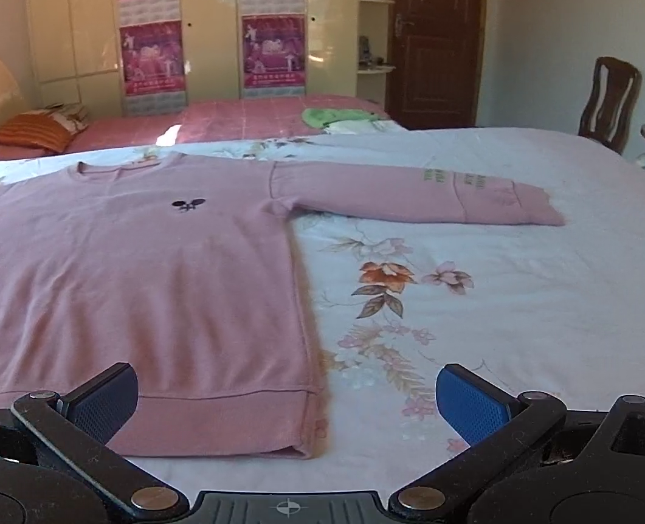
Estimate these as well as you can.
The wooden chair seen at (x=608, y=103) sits 2096 mm from the camera.
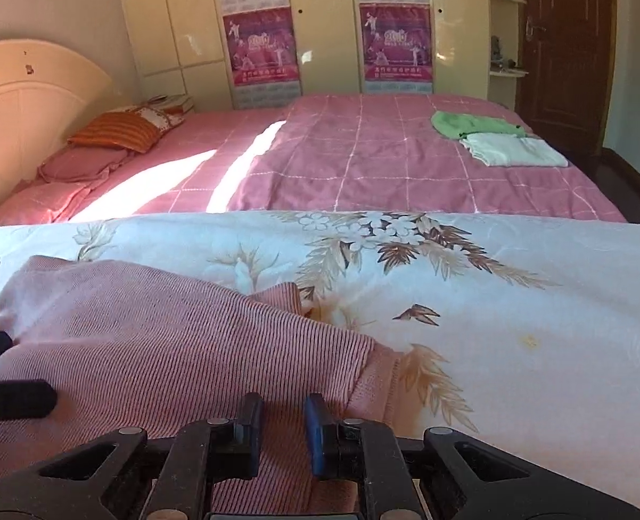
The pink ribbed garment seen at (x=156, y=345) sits 163 mm from the camera.
